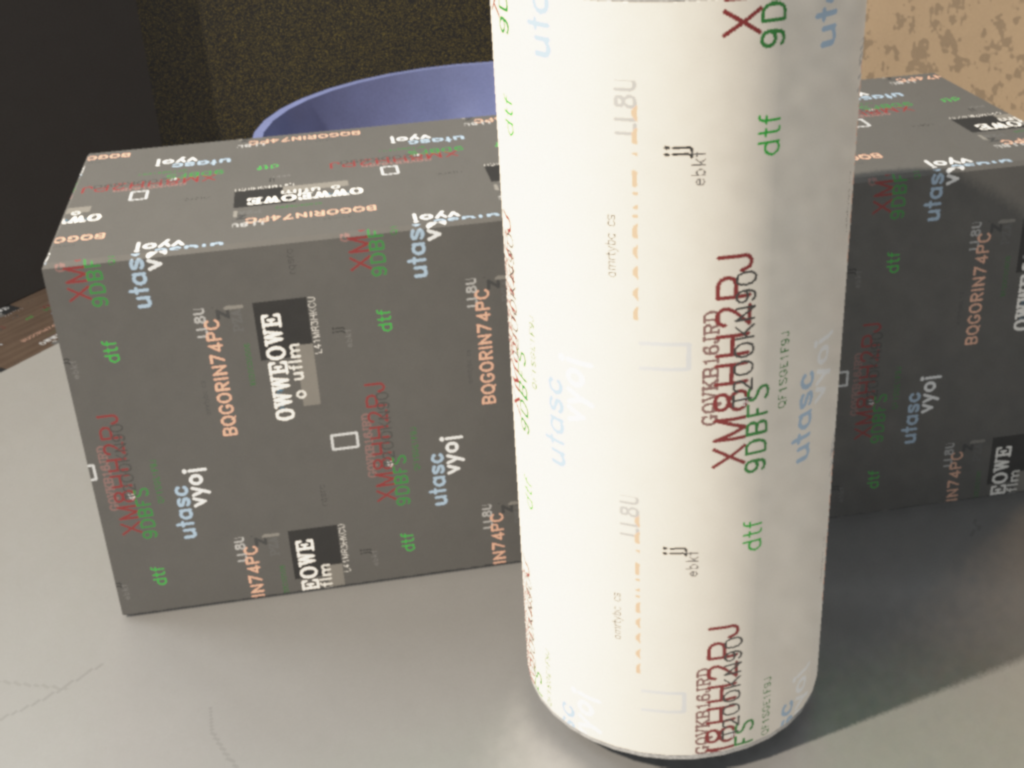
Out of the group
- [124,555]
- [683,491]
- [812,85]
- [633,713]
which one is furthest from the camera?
[124,555]

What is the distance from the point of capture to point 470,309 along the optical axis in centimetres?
25.1

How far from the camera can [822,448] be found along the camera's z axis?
0.206 meters

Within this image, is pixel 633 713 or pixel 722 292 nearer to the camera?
pixel 722 292

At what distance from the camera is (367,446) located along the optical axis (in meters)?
0.261

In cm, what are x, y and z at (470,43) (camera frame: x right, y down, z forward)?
(-9.0, -74.2, 285.9)

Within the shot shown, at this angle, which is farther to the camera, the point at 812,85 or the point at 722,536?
the point at 722,536

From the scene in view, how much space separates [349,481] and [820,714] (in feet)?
0.330

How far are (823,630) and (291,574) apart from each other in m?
0.108

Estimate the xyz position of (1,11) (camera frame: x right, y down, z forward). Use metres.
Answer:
(-0.758, -0.553, 1.948)

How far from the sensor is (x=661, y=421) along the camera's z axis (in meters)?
0.191

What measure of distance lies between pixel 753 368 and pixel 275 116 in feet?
0.885

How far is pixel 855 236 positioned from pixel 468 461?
8.9 cm

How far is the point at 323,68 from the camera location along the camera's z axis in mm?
2741

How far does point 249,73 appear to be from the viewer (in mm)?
2680

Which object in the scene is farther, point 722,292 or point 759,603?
point 759,603

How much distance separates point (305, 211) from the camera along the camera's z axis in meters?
0.251

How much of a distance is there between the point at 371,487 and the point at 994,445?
13.6cm

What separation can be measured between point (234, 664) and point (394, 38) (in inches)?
104.45

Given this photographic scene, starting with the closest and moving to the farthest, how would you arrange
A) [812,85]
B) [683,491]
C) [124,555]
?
1. [812,85]
2. [683,491]
3. [124,555]

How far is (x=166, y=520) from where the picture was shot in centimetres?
26.1

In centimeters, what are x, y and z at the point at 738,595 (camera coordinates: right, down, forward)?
(3.6, 3.3, 20.6)

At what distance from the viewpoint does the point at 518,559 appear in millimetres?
279
